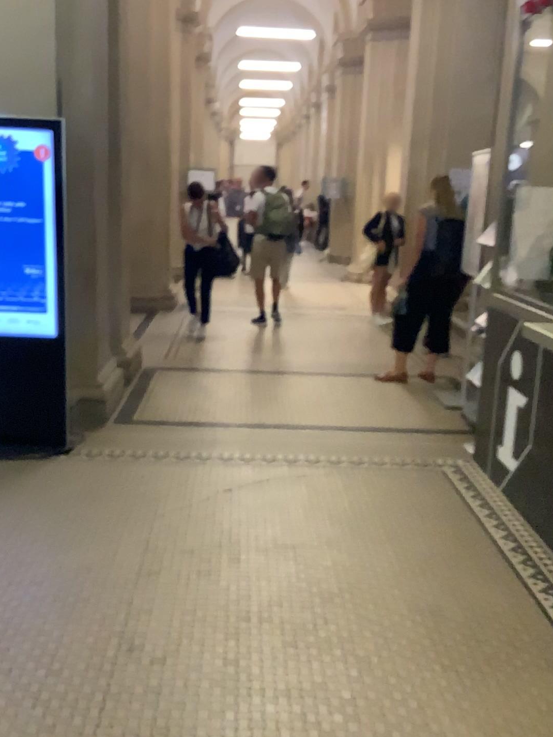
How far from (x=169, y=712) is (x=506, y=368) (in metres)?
2.52

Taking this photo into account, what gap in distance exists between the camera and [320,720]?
7.88 ft

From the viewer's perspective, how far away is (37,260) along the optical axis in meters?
4.60

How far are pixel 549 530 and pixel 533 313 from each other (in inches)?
37.0

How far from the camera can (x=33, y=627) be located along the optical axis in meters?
2.82

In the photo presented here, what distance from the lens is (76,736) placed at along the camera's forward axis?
228 cm

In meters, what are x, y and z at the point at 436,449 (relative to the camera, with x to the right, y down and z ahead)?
(0.94, 0.48, 4.94)

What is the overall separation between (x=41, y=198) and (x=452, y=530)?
275cm

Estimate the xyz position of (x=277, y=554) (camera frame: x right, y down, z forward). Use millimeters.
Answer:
(5, 776, 3484)

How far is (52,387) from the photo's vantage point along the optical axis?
4598 millimetres

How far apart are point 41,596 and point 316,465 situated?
193 cm

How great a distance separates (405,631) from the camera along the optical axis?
2910 mm

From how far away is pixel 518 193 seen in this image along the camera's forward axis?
4.76 metres

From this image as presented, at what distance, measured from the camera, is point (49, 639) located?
2.76m

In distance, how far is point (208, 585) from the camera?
3186 mm

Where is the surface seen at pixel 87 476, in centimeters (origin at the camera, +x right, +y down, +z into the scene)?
(-98, 56, 430)
